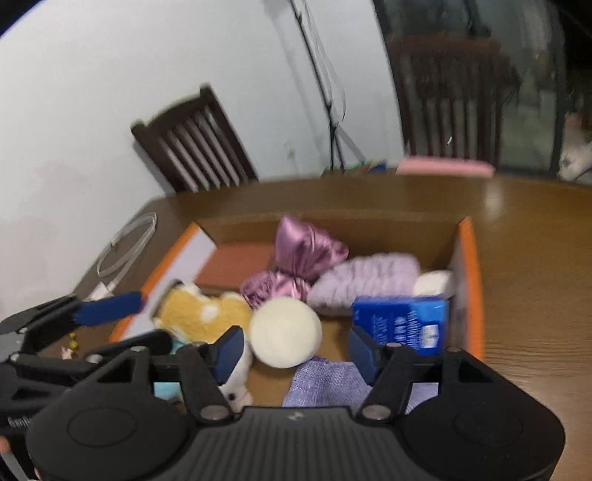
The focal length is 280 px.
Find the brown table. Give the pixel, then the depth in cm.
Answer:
[525, 229], 25.0 cm

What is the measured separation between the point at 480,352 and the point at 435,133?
1035 millimetres

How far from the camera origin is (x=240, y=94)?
1052 mm

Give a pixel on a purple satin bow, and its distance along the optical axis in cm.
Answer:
[303,252], 25.2 cm

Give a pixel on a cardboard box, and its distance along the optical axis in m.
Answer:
(469,259), 0.182 m

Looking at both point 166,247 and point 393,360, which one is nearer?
point 393,360

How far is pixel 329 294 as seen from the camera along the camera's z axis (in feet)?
0.788

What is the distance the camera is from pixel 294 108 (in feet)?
4.864

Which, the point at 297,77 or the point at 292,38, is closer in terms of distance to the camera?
the point at 292,38

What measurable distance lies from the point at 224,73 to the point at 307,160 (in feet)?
2.771

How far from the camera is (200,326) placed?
222mm

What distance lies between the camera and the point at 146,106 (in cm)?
65.9

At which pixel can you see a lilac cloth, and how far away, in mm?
[326, 385], 205 mm

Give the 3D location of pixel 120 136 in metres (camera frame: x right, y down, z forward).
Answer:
(-0.508, -0.377, 0.604)

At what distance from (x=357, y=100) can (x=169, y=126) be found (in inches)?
47.36

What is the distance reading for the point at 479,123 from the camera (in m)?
0.856

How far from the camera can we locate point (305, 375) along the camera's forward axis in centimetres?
21.9

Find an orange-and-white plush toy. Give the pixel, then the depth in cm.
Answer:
(200, 315), 22.5 cm

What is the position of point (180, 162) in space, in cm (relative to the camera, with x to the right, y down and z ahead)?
(-35.6, -31.9, 74.5)

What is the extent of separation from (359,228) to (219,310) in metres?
0.152

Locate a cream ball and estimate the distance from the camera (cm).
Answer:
[285, 333], 20.5 cm

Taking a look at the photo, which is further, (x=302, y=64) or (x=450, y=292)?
(x=302, y=64)

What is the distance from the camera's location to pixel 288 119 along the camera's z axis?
1433mm
